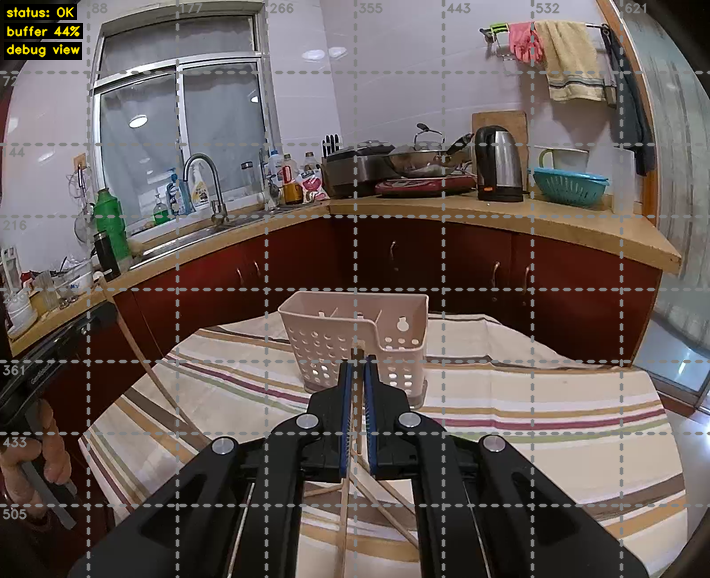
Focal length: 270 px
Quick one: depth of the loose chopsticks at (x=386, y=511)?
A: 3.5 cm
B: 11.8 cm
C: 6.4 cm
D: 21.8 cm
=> D
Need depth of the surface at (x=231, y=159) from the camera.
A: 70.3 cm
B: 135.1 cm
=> B
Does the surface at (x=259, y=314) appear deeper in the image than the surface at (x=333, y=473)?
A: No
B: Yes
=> B
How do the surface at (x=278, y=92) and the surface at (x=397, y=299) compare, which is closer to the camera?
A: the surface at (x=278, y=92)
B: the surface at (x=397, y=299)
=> B
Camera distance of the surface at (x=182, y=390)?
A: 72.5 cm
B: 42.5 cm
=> B
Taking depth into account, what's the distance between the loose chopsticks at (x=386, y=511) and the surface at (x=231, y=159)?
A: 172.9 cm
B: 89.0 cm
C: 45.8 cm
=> A
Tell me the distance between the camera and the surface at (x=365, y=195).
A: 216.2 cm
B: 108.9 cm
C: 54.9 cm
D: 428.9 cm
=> B
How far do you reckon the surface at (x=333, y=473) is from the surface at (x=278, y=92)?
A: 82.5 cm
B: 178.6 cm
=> B
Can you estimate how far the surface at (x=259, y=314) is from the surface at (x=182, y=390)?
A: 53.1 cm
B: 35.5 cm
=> A
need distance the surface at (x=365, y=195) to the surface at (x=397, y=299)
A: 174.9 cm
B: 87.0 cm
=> B
